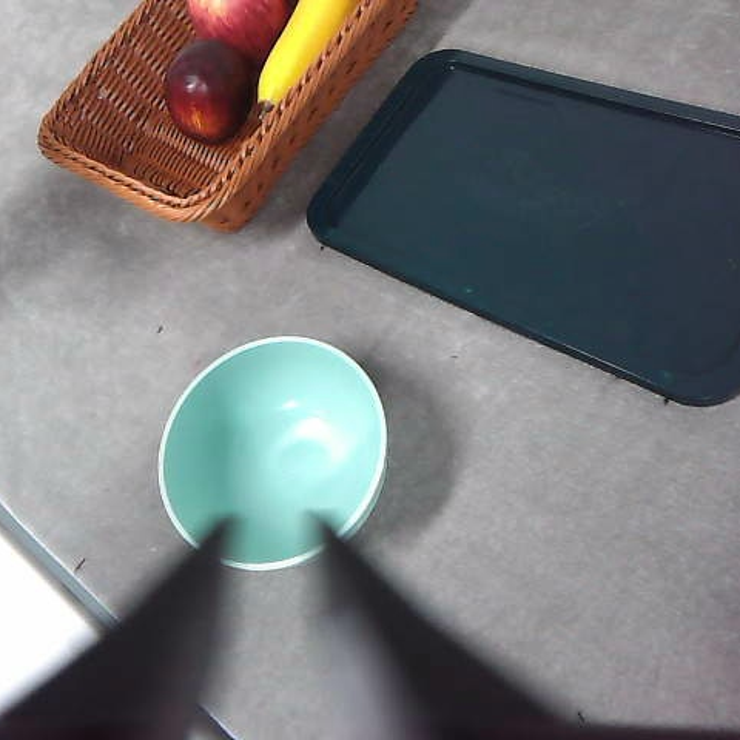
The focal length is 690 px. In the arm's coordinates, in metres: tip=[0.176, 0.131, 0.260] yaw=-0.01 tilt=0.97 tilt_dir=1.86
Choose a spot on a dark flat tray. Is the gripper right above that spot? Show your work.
Dark flat tray: pixel (551, 208)
Where the gripper would land: (474, 685)
Offset right in the picture ≈ 0.081 m
Offset up in the picture ≈ 0.246 m
Picture right, in the arm's axes = (cos(yaw), sin(yaw)) = (cos(-0.01), sin(-0.01)) = (1.000, -0.010)
Picture up, in the arm's axes = (-sin(yaw), cos(yaw)) = (0.010, 1.000)
Move = offset right · picture right + offset up · picture up = 0.081 · (1.000, -0.010) + 0.246 · (0.010, 1.000) = (0.083, 0.245) m
New position = tip + move = (0.176, 0.131) + (0.083, 0.245) = (0.259, 0.376) m
Length of the move = √(0.083² + 0.245²) = 0.259 m
Lined up (within 0.02 m)? 0.259 ≥ 0.02, so no
